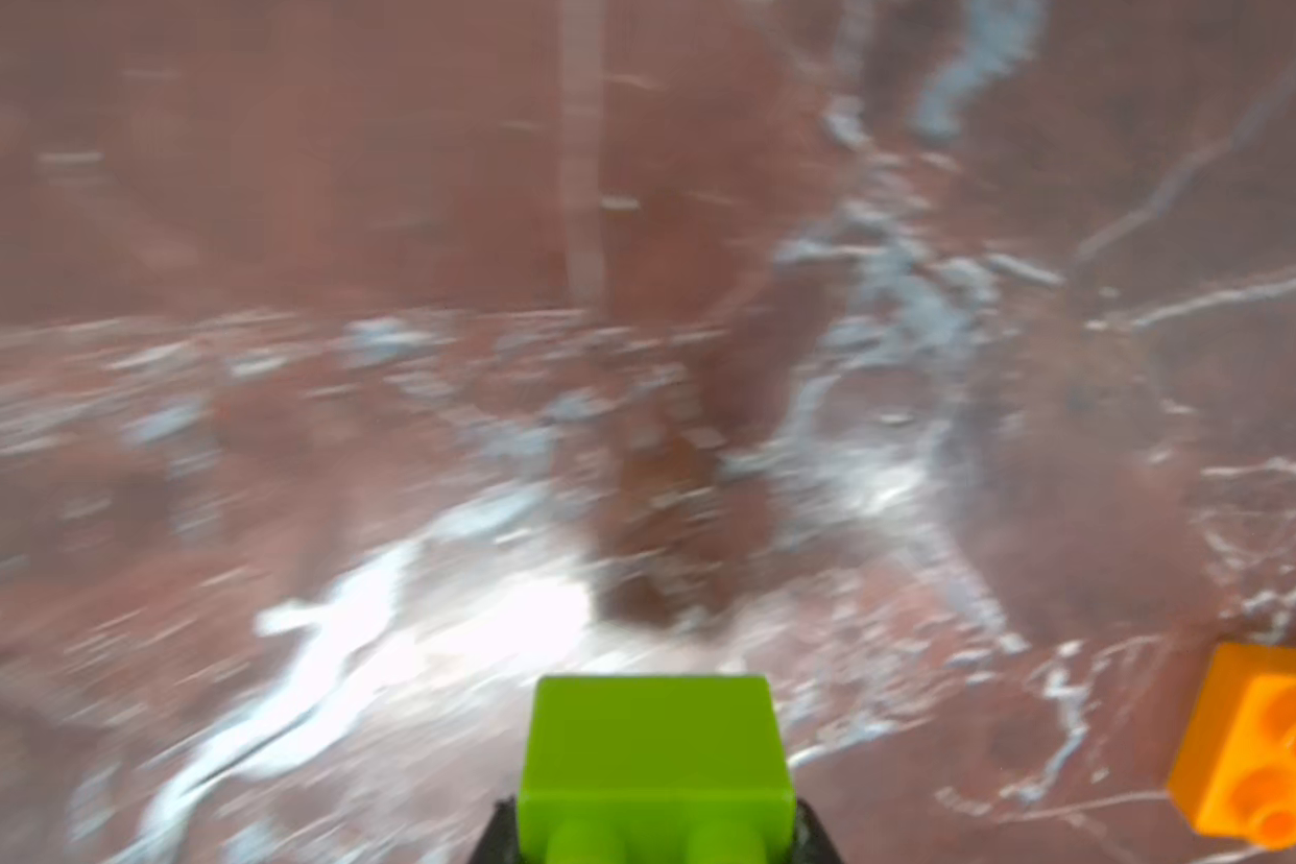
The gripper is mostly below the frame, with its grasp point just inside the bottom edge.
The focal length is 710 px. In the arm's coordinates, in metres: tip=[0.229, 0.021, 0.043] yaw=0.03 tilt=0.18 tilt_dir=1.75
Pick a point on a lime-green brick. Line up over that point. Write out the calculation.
Lime-green brick: at (648, 738)
Where the gripper would land: (651, 834)
Offset right in the picture ≈ -0.001 m
Offset up in the picture ≈ 0.016 m
Picture right, in the arm's axes = (cos(yaw), sin(yaw)) = (cos(0.03), sin(0.03)) = (1.000, 0.030)
Picture up, in the arm's axes = (-sin(yaw), cos(yaw)) = (-0.030, 1.000)
Move = offset right × picture right + offset up × picture up = -0.001 × (1.000, 0.030) + 0.016 × (-0.030, 1.000) = (-0.001, 0.016) m
New position = tip + move = (0.229, 0.021) + (-0.001, 0.016) = (0.228, 0.037) m
Length of the move = √((-0.001)² + 0.016²) = 0.016 m
Lined up before moving (within 0.02 m)? 0.016 < 0.02, so yes
